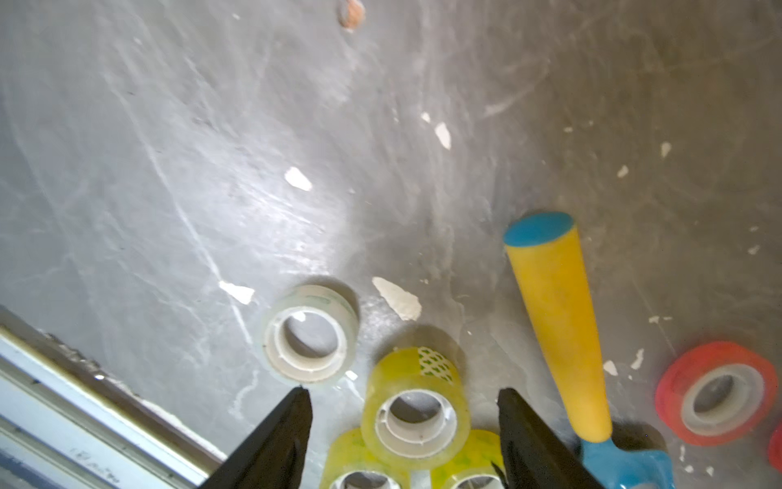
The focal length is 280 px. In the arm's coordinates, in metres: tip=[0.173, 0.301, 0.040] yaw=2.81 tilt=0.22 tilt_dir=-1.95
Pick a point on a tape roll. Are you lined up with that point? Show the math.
Tape roll: at (411, 445)
Going straight down, the gripper lands at: (400, 341)
Error right in the picture: about 0.006 m
Error up in the picture: about -0.048 m
Picture right, in the arm's axes = (cos(yaw), sin(yaw)) = (cos(2.81), sin(2.81)) = (-0.946, 0.326)
Picture up, in the arm's axes = (-sin(yaw), cos(yaw)) = (-0.326, -0.946)
Move = error right * picture right + error up * picture up = 0.006 * (-0.946, 0.326) + (-0.048) * (-0.326, -0.946) = (0.010, 0.047) m
New position = tip + move = (0.173, 0.301) + (0.010, 0.047) = (0.183, 0.348) m
Length of the move = sqrt(0.010^2 + 0.047^2) = 0.048 m
Lined up (within 0.02 m)? 0.048 >= 0.02, so no
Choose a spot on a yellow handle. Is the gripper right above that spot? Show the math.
Yellow handle: at (541, 240)
Going straight down, the gripper lands at: (400, 341)
Error right in the picture: about 0.049 m
Error up in the picture: about 0.051 m
Picture right, in the arm's axes = (cos(yaw), sin(yaw)) = (cos(2.81), sin(2.81)) = (-0.946, 0.326)
Picture up, in the arm's axes = (-sin(yaw), cos(yaw)) = (-0.326, -0.946)
Move = error right * picture right + error up * picture up = 0.049 * (-0.946, 0.326) + 0.051 * (-0.326, -0.946) = (-0.063, -0.032) m
New position = tip + move = (0.173, 0.301) + (-0.063, -0.032) = (0.110, 0.269) m
Length of the move = sqrt((-0.063)^2 + (-0.032)^2) = 0.071 m
Lined up (within 0.02 m)? 0.071 >= 0.02, so no
